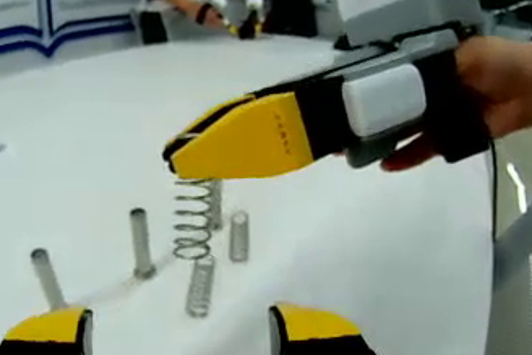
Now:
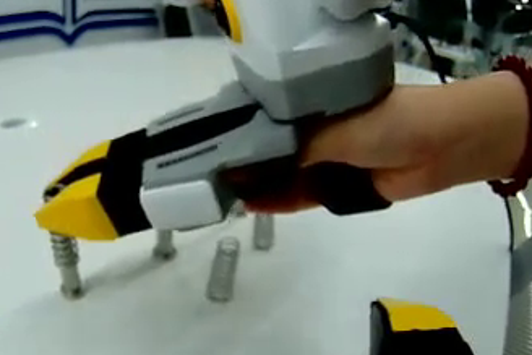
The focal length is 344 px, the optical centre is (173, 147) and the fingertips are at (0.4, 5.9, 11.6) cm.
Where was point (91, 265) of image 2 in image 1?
[75, 287]
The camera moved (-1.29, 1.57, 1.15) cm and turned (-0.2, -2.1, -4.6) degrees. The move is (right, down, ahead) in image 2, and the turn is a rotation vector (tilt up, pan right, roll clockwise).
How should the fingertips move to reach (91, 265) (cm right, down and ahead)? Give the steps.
In image 1: (75, 287)
Lens distortion: too large to triangulate
Estimated depth ≈ 22.8 cm
Right of the camera ≈ -5.8 cm
Down from the camera ≈ 8.3 cm
From the fingertips = (right, down, depth) - fingertips = (-5.8, 8.3, 22.8) - (0.4, 5.9, 11.6) = (-6.2, 2.4, 11.2) cm
Would the fingertips close on that exact spot? no
